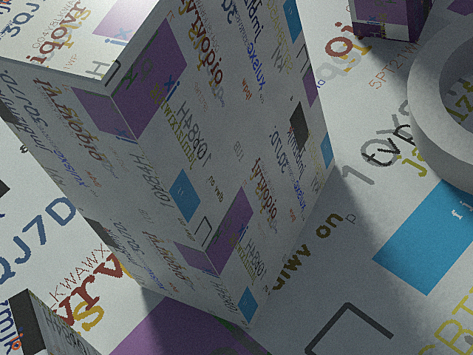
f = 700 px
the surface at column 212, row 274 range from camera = 0.27 metres
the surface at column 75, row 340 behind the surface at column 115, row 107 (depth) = 0.10 metres
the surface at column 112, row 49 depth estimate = 0.19 metres
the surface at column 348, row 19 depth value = 0.41 metres
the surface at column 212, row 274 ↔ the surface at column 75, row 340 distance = 0.07 metres
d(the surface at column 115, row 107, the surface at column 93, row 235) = 0.19 metres
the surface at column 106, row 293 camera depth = 0.35 metres
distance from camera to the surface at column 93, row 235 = 0.37 metres
